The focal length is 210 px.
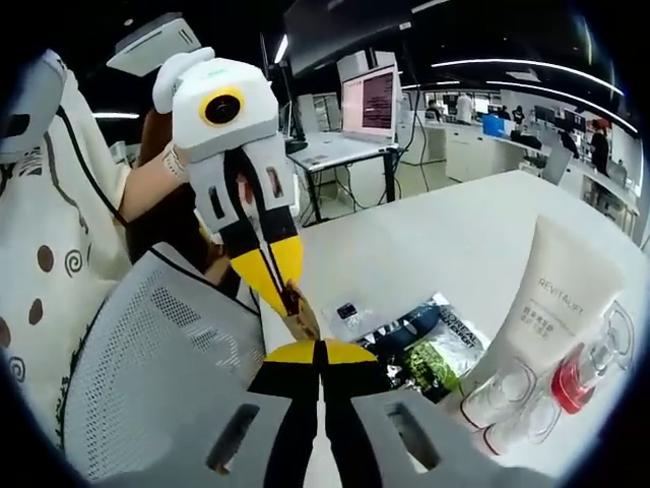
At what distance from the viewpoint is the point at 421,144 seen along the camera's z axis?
2.933 m

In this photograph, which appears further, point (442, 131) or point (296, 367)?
point (442, 131)

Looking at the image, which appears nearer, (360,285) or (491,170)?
(360,285)

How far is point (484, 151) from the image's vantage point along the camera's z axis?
68.24 inches

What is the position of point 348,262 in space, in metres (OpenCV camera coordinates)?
(0.045, 0.030, 0.356)

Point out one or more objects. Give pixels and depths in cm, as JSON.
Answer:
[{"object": "sachet", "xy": [426, 346], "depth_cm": 19.9}, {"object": "monitor", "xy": [374, 102], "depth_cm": 52.1}]

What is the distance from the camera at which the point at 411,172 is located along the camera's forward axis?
287.7 cm

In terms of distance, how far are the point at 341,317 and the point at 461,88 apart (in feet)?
18.772

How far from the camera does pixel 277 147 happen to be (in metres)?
0.149

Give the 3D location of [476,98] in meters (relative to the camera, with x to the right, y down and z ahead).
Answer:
(3.545, -3.357, 3.065)

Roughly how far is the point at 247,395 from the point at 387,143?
1.970 ft

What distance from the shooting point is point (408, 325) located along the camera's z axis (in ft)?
0.749

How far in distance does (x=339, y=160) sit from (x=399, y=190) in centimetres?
210.4

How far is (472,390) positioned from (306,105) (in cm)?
544.1

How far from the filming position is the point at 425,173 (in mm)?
2774

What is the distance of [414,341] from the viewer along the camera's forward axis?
0.208 m

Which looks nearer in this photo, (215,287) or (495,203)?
(215,287)

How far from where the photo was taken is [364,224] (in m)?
0.453
